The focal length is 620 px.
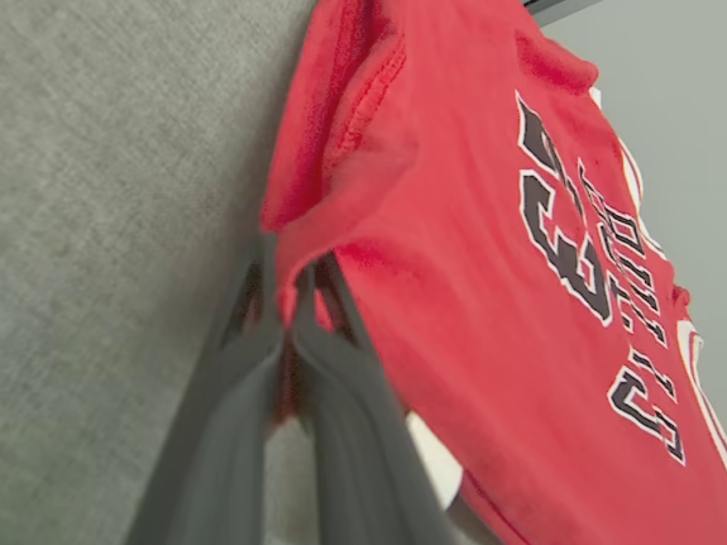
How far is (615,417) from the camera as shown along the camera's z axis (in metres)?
0.27

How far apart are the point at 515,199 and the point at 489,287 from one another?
63 mm

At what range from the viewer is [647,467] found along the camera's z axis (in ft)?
0.93

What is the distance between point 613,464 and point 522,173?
0.12 meters

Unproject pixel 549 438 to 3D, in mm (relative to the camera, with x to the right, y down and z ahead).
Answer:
(60, 54, 216)

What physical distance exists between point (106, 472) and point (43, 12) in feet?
0.28

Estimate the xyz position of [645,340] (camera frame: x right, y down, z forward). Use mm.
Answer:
(142, 34, 335)

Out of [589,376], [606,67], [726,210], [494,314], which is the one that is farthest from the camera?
[726,210]

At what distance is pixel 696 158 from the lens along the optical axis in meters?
0.79

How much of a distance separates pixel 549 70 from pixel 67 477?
1.032ft

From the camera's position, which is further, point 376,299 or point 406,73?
point 406,73

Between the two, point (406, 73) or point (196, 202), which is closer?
point (196, 202)

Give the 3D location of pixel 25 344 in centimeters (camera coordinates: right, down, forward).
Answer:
(-5.6, 1.2, 10.0)

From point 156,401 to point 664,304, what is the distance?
0.35 m

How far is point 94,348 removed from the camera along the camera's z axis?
0.11m

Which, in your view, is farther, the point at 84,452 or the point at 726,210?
the point at 726,210

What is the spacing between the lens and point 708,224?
0.86 meters

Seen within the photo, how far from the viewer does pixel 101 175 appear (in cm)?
11.3

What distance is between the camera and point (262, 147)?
0.15 metres

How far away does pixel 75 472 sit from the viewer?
0.10 m

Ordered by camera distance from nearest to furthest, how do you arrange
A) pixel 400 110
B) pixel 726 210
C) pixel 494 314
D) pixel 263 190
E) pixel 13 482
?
pixel 13 482, pixel 263 190, pixel 400 110, pixel 494 314, pixel 726 210

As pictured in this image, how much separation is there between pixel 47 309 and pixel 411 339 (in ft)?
0.29

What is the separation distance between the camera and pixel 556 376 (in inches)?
9.13
